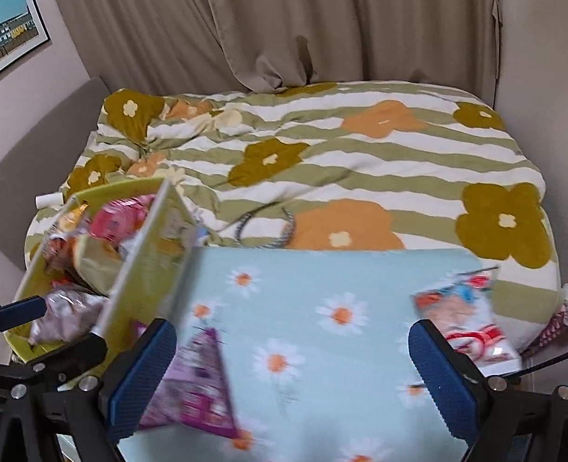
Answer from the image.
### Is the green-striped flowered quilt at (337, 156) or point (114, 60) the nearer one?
green-striped flowered quilt at (337, 156)

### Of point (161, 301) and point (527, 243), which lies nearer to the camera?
point (161, 301)

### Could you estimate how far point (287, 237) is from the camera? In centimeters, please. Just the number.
66.1

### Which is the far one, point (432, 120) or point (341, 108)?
point (341, 108)

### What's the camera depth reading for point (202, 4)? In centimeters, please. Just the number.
96.2

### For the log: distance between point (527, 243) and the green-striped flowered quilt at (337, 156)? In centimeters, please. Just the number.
55.9

